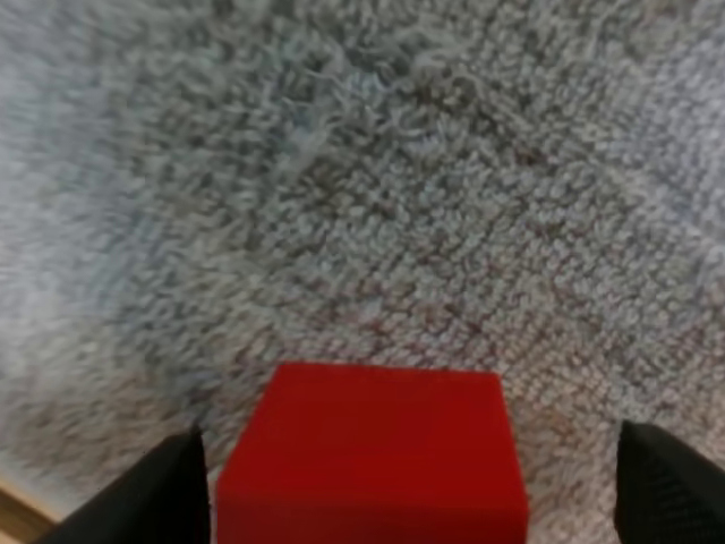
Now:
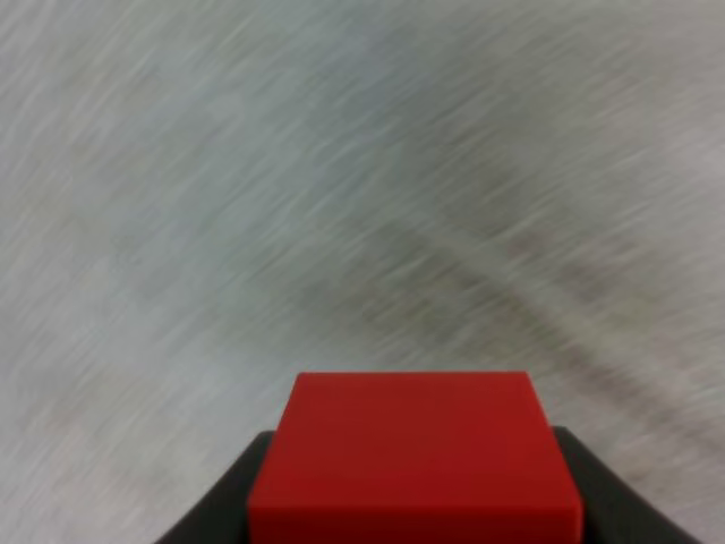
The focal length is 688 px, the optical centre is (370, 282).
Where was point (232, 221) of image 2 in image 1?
out of view
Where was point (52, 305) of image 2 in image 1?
out of view
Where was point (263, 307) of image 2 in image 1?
out of view
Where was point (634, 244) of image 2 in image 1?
out of view
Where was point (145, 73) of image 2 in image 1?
out of view
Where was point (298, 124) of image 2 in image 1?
out of view
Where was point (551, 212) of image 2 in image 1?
out of view
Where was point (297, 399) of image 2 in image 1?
on the gripper
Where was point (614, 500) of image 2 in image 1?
on the gripper
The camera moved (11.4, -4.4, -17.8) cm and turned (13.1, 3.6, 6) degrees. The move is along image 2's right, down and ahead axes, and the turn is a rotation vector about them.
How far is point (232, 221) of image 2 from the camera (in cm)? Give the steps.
Same point in image 1: out of view, so can't triangulate
Depth by eye: about 28.5 cm
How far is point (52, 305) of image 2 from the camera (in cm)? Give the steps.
Same point in image 1: out of view, so can't triangulate
Depth by eye: about 28.9 cm
